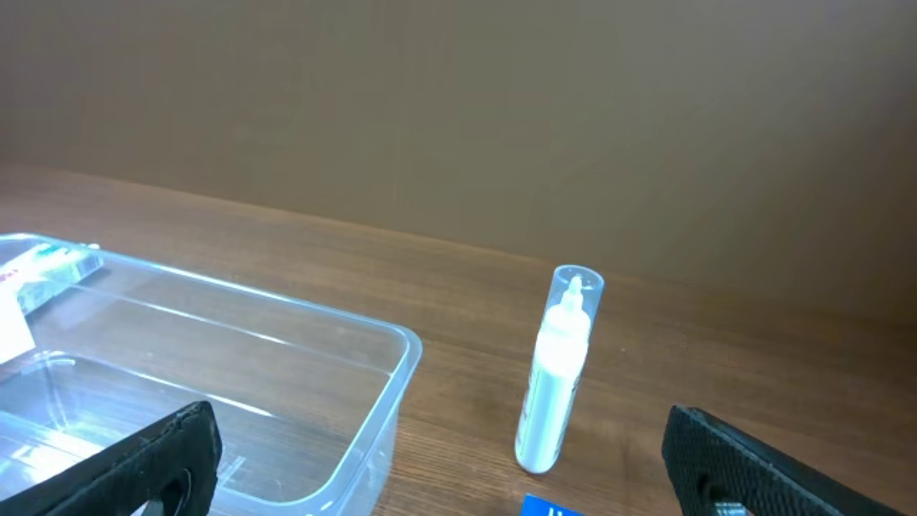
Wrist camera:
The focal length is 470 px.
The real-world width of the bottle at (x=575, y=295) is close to 1.1 inches.
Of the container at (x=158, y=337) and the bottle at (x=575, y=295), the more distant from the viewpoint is the container.
